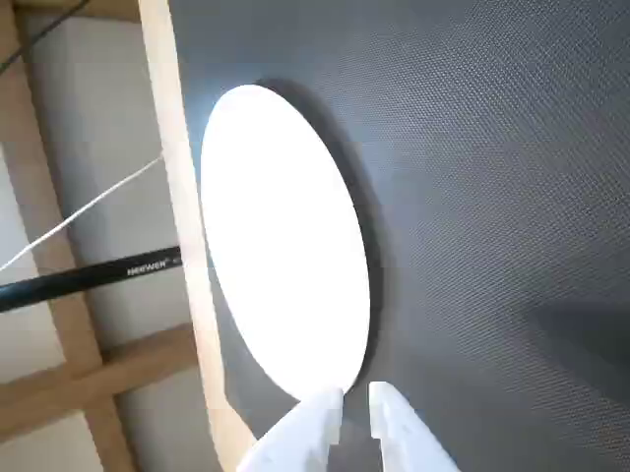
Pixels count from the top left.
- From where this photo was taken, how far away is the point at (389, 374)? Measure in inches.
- 5 in
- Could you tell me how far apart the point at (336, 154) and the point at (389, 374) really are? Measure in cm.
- 9 cm
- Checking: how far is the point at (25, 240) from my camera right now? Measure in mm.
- 663 mm
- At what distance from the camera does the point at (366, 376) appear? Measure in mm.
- 152 mm
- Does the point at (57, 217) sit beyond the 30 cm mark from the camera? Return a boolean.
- True
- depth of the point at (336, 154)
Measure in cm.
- 13 cm
